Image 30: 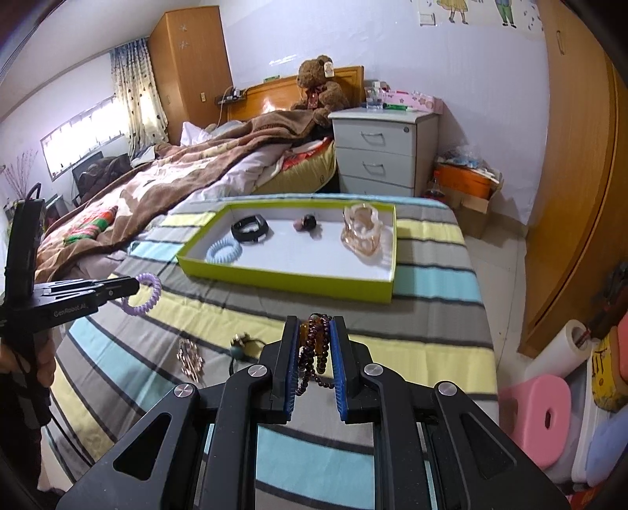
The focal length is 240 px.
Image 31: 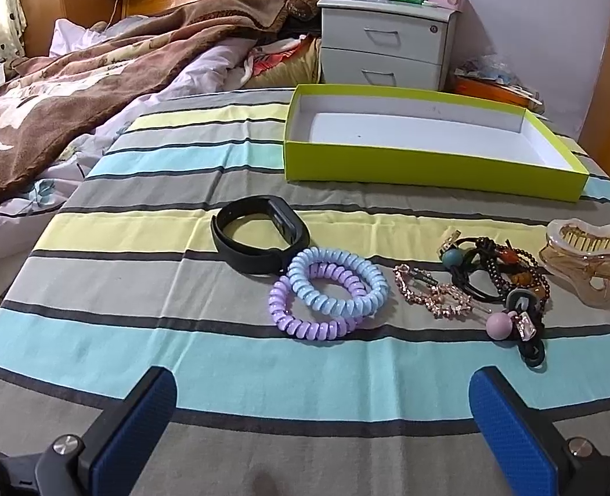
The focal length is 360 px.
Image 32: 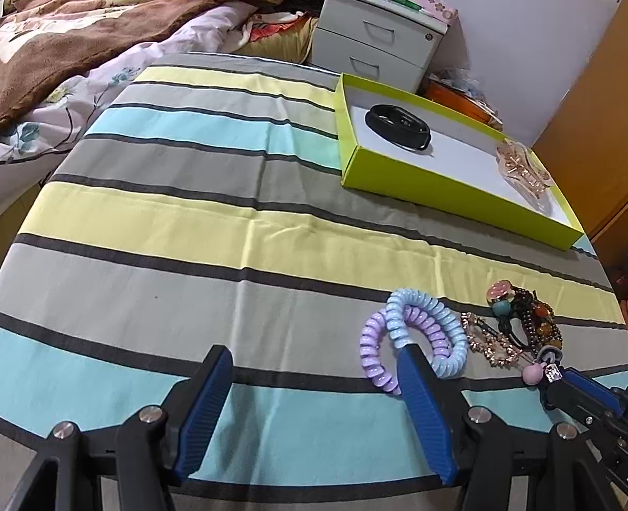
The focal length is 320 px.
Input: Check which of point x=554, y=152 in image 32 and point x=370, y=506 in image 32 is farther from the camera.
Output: point x=554, y=152 in image 32
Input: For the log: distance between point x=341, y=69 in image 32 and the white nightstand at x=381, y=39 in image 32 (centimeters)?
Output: 18
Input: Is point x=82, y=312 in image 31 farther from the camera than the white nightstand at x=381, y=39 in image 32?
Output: no
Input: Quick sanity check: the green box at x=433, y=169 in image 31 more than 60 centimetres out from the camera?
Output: no
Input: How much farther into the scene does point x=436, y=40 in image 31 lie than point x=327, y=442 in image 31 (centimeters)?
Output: 72
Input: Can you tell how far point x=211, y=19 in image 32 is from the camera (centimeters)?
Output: 55
